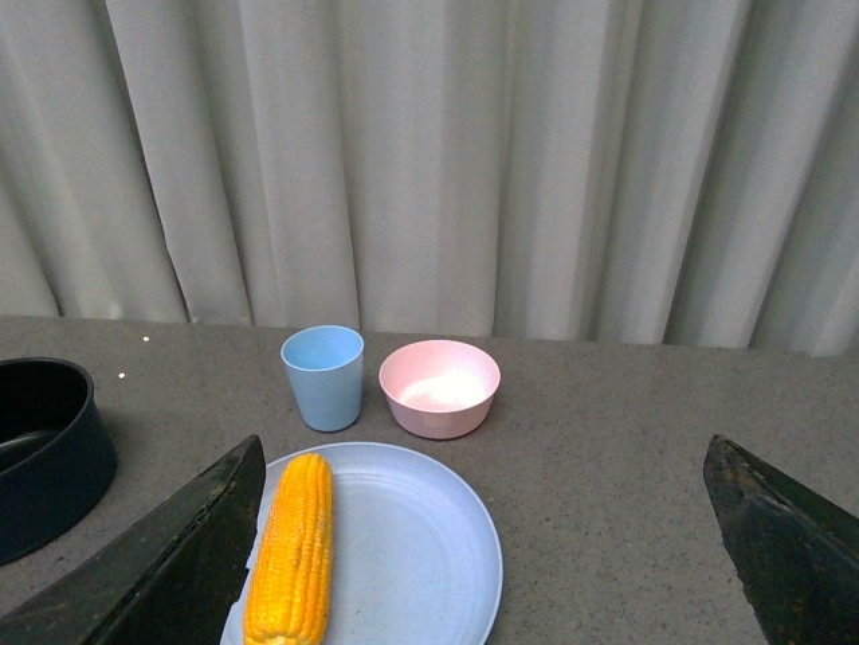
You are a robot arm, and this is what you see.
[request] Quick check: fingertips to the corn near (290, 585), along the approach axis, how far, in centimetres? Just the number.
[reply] 12.8
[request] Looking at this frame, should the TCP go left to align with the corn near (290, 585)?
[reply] yes
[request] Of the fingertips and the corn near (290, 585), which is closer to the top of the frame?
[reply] the fingertips
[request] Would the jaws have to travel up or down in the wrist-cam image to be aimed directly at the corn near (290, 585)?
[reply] down
